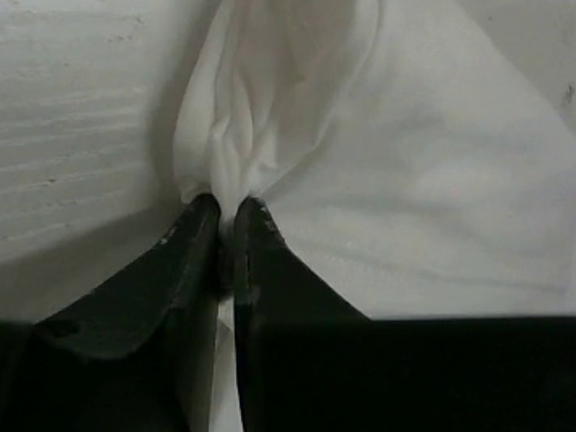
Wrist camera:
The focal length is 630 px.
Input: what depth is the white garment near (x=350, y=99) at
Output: 156 millimeters
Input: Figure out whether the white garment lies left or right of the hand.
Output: right
